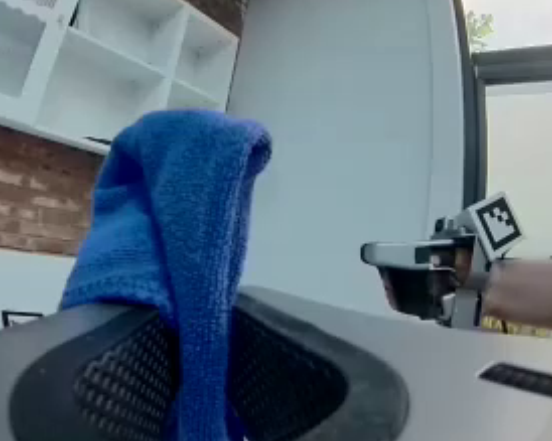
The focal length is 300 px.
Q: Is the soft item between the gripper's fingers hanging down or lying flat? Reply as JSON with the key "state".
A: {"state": "hanging down"}
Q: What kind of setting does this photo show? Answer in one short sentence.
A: It shows an indoor room with white shelves, a brick wall and a window.
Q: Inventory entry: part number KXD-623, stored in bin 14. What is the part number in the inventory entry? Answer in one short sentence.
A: The part number is KXD-623.
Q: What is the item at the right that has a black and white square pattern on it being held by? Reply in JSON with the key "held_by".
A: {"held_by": "a person's hand or arm"}
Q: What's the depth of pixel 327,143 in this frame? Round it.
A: 129 centimetres
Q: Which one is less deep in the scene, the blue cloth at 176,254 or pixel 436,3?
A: the blue cloth at 176,254
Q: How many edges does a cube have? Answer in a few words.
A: Twelve edges
